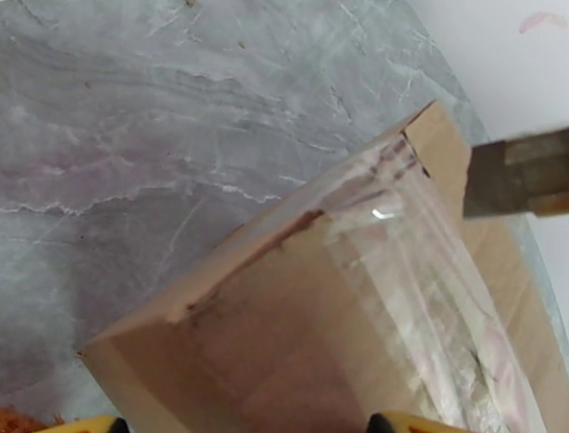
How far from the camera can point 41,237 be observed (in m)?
0.21

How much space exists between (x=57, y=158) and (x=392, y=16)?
426 mm

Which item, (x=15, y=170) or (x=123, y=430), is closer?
(x=123, y=430)

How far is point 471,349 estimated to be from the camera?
12.2 centimetres

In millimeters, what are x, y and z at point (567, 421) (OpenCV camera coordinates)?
(140, 97, 157)

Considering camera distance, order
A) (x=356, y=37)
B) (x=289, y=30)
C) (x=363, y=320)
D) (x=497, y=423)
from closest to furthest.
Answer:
(x=363, y=320), (x=497, y=423), (x=289, y=30), (x=356, y=37)

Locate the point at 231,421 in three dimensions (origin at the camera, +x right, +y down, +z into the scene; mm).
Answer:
(-10, 42, 83)

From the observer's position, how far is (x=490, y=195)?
8.8 centimetres

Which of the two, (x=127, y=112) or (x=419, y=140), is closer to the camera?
(x=419, y=140)

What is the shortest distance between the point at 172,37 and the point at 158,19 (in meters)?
0.02

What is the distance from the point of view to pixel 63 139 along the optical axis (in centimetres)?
23.2

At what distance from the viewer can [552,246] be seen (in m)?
0.57

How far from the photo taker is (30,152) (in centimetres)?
21.9

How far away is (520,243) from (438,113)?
434 mm

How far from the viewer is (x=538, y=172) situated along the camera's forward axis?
0.252 ft

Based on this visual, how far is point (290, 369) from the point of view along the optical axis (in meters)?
0.09

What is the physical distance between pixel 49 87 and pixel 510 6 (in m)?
0.57

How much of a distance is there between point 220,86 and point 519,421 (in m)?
0.28

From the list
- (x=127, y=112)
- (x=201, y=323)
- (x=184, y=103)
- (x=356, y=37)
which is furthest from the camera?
(x=356, y=37)

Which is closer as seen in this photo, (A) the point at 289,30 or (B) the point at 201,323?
(B) the point at 201,323

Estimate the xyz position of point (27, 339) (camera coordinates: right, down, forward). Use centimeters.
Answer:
(-13.2, 6.4, 19.1)

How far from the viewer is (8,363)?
7.12 inches
